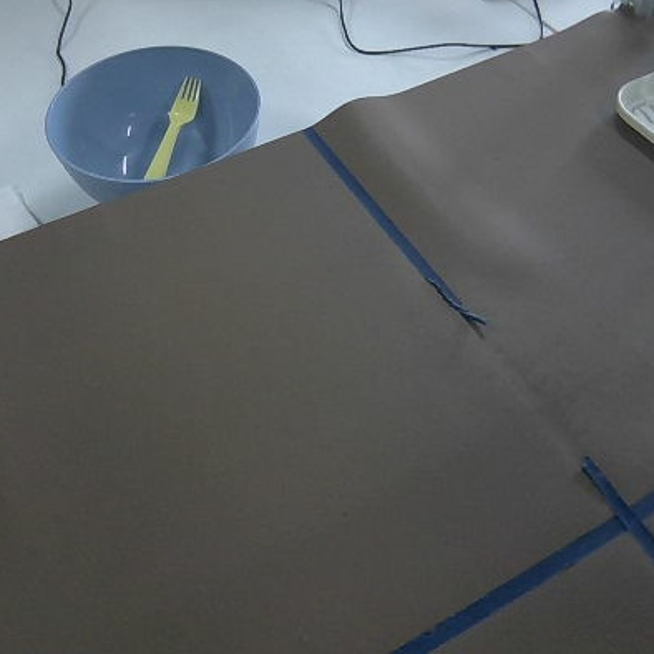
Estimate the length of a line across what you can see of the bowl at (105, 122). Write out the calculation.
Physical size ~ 19.1 cm
Opposite edges: (52, 149), (249, 77)
Size in the image = sqrt((249 - 52)**2 + (149 - 77)**2) = 210 px
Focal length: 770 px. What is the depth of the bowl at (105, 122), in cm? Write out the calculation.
Distance = focal length * physical size / size in the image = 770 * 19.1 / 210 = 70.0 cm
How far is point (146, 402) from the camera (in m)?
0.49
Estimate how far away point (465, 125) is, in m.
0.66
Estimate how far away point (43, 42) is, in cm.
93.1
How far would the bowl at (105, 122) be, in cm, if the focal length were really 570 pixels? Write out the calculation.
Distance = focal length * physical size / size in the image = 570 * 19.1 / 210 = 51.8 cm
